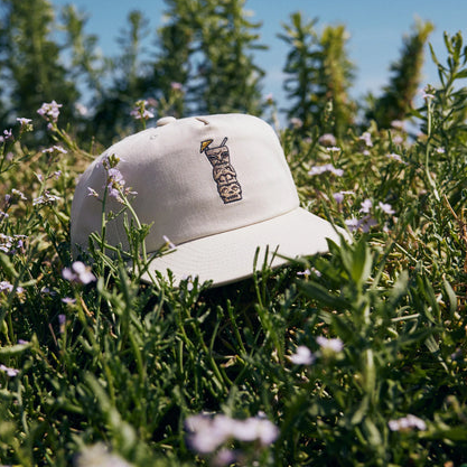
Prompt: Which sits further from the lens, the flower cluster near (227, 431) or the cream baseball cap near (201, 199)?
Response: The cream baseball cap

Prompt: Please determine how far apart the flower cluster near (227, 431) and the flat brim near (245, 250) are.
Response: 257 millimetres

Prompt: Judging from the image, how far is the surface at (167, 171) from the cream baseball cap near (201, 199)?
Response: 41 millimetres

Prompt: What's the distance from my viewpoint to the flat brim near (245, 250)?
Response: 602 millimetres

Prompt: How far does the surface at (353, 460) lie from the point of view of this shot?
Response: 439 millimetres

